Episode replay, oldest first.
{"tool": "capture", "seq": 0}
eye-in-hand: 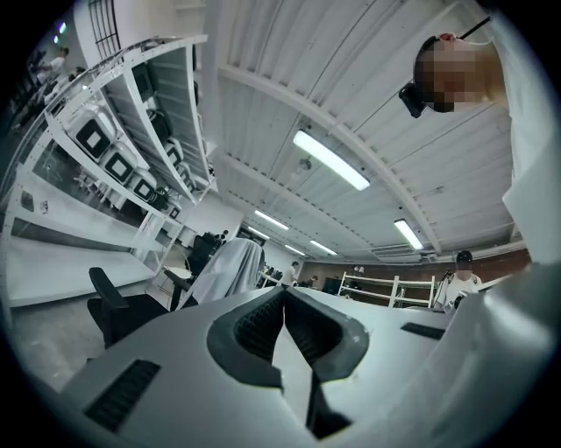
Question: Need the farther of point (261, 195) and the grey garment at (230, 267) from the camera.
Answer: point (261, 195)

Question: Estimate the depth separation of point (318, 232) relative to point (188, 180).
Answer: 2.86 metres

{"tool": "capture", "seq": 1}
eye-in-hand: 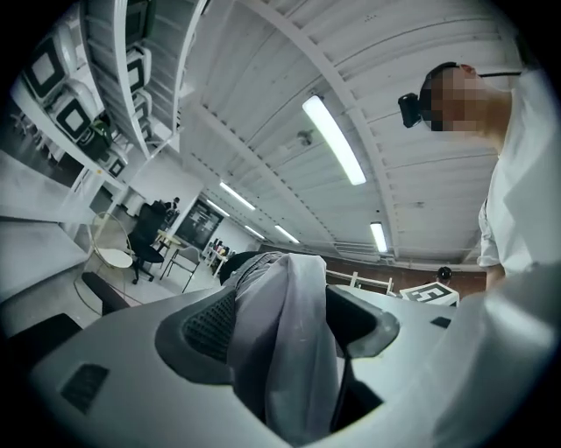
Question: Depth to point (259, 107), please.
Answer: 1.55 metres

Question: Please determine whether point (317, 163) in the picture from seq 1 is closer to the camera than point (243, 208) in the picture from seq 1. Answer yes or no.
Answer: yes

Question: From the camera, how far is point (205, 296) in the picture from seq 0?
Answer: 0.32 metres

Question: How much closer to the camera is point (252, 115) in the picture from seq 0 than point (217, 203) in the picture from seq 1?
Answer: 2.67 metres

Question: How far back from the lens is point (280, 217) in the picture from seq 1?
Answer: 4.30 metres

